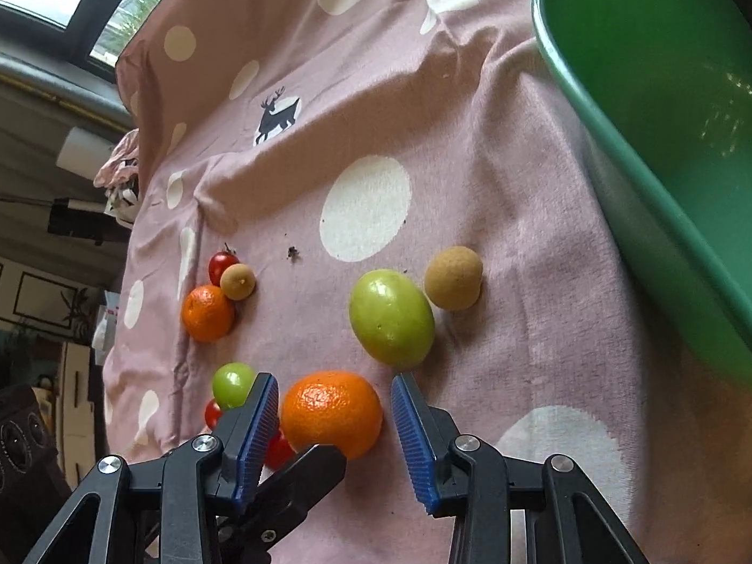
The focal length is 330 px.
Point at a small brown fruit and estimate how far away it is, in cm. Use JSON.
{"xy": [454, 276], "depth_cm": 12.6}
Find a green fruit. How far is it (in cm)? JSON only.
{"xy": [391, 324], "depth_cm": 12.9}
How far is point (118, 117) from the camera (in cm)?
85.9
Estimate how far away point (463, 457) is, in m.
0.072
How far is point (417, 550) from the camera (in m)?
0.113
